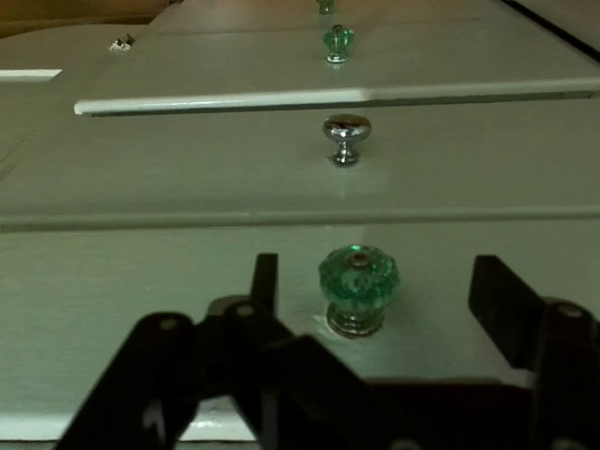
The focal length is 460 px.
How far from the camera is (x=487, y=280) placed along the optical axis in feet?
0.500

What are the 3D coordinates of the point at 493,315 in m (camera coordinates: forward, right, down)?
(0.148, 0.062, 0.029)

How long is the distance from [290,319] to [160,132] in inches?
8.83

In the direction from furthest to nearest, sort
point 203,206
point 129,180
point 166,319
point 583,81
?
1. point 583,81
2. point 129,180
3. point 203,206
4. point 166,319

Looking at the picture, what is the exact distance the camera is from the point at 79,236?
24.0 cm

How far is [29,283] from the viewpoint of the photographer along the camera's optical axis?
0.214 m

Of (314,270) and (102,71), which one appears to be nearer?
(314,270)

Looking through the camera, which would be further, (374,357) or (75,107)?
(75,107)

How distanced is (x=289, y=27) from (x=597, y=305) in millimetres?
493

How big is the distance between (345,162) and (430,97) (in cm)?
13.5

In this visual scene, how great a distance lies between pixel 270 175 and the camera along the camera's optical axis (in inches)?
11.57

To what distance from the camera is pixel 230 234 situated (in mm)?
235

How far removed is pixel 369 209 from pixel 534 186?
0.329 feet

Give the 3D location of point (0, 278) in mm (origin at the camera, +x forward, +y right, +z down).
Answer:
(218, -145, 26)

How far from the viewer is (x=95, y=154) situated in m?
0.329

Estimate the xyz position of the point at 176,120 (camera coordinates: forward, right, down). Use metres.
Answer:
(0.371, -0.101, -0.085)

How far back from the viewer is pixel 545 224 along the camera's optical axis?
23.5 centimetres

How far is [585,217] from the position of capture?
245mm

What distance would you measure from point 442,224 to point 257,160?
0.441ft

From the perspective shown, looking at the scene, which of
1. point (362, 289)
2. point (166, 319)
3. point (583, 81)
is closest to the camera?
point (166, 319)

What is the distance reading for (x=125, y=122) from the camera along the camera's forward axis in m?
0.374

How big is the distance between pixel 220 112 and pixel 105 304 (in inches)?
8.84
